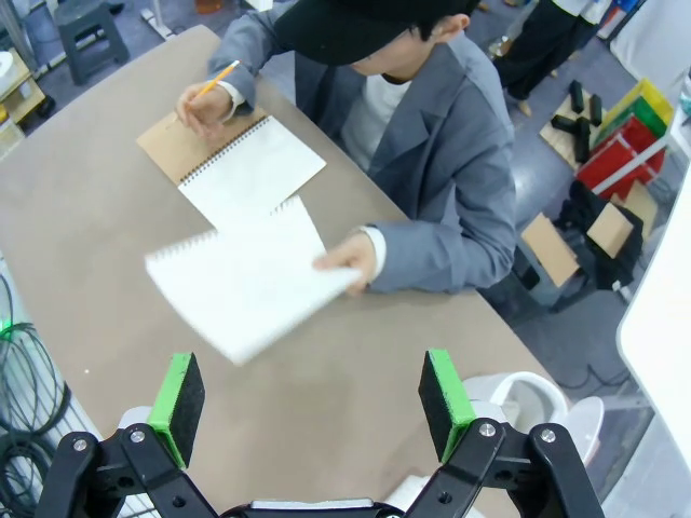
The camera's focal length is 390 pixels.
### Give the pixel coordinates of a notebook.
<251, 172>

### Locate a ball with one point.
Not visible.

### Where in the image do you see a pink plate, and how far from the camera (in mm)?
Pink plate not found.

